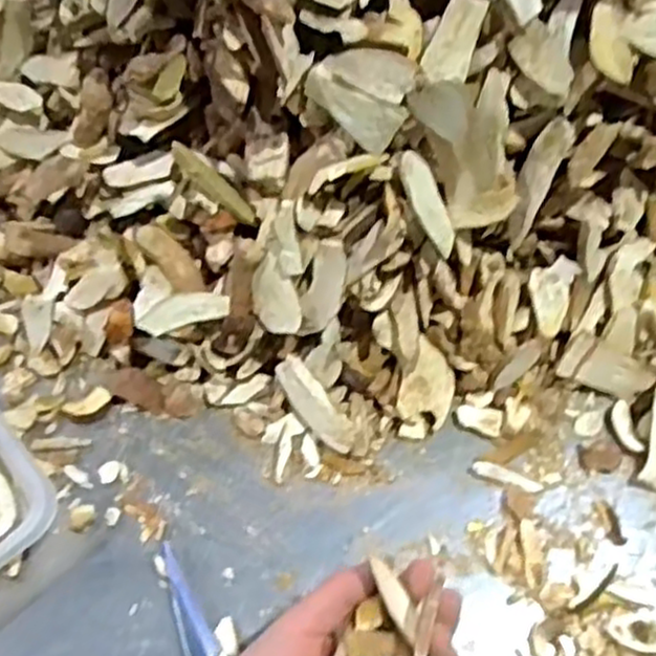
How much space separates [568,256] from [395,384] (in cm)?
13.7

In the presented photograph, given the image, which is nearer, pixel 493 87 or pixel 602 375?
pixel 493 87

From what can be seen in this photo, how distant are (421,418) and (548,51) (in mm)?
227

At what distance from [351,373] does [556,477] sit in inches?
5.56

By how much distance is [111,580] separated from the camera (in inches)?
17.60

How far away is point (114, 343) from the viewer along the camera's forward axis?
0.504 metres

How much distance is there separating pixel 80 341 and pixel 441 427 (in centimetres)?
24.1

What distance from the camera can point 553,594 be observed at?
43.5 cm

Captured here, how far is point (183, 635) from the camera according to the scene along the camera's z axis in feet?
1.388

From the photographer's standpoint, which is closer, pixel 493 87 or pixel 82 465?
pixel 493 87

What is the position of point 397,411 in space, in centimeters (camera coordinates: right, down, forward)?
(4.4, 5.2, 48.5)

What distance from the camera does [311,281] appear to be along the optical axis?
1.537 feet

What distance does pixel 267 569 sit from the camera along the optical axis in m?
0.450

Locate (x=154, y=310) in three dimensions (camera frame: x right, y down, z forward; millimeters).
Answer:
(-105, -11, 476)

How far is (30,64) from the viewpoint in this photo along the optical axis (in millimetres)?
518

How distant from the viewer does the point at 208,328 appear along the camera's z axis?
1.625 ft

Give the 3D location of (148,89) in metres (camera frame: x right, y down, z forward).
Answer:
(-0.104, -0.138, 0.451)

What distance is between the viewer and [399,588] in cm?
36.1

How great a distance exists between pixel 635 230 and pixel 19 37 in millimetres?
415

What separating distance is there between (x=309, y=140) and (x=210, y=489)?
218mm
